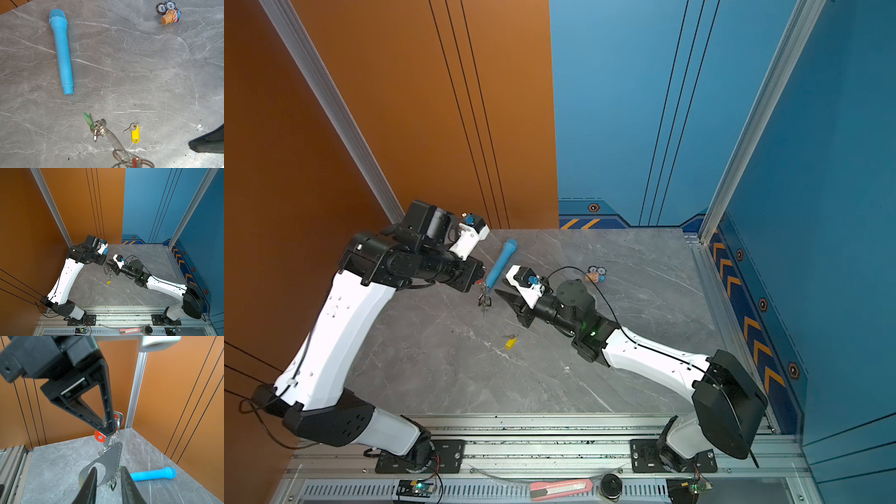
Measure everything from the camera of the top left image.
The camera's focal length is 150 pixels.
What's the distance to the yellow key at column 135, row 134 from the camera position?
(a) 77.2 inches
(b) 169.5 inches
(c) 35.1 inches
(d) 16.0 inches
(d) 16.0 inches
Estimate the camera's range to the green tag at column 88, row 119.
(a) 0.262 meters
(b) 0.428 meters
(b) 0.428 meters
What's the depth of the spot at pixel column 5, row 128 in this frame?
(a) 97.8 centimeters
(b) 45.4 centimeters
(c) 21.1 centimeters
(b) 45.4 centimeters
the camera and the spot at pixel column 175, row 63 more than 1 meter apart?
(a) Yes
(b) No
(b) No
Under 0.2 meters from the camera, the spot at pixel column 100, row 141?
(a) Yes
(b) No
(b) No
